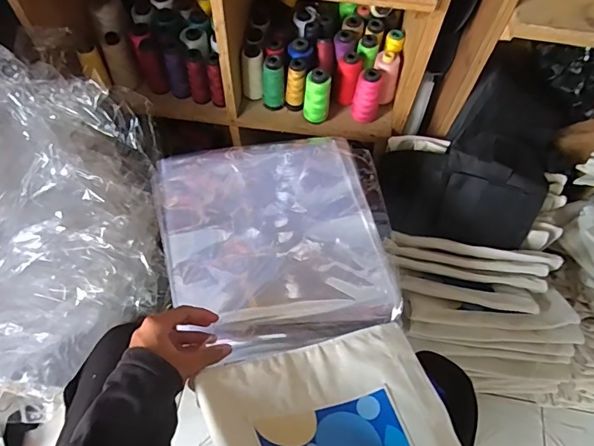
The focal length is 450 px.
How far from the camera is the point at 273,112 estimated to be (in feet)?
3.05

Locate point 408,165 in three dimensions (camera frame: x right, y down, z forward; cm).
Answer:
(20.1, -10.4, 81.2)

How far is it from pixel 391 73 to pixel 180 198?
489mm

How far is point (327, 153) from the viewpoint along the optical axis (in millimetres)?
694

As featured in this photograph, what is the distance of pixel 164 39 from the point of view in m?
0.85

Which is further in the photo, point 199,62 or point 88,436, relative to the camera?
point 199,62

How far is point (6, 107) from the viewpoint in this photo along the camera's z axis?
599mm

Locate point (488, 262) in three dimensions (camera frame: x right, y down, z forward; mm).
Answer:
(332, 69, 778)

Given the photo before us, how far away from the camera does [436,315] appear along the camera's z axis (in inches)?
30.78

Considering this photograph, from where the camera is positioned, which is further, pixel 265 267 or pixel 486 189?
pixel 486 189

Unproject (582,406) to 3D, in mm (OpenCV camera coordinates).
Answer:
(615, 395, 964)

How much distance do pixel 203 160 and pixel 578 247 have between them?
75.0 centimetres

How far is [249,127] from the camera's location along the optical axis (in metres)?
0.93

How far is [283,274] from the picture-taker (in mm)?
612

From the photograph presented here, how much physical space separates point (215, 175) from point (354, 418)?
393mm

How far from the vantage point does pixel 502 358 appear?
802mm

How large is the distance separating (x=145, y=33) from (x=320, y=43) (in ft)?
1.13

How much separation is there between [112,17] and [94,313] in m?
0.62

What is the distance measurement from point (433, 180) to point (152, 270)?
506 mm

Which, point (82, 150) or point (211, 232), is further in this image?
point (82, 150)

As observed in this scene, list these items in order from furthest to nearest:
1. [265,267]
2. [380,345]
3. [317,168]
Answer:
[317,168] → [265,267] → [380,345]

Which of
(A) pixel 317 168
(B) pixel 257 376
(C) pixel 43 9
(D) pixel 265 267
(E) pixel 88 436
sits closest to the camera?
(E) pixel 88 436

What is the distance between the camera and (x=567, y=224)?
36.81 inches
